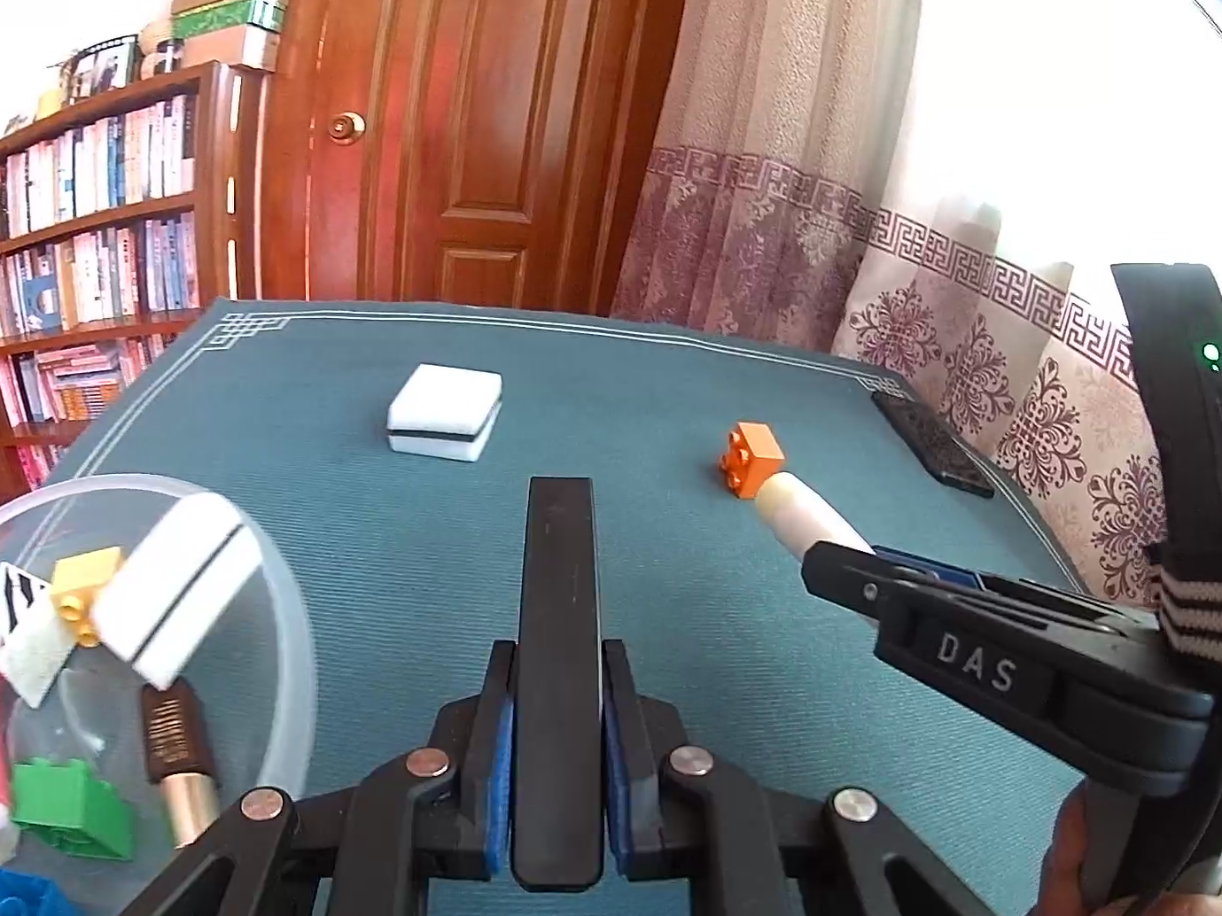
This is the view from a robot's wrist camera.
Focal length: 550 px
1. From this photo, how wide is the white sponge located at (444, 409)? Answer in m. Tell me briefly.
About 0.055 metres, judging by the image.
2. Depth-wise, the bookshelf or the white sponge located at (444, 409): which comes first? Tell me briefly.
Looks like the white sponge.
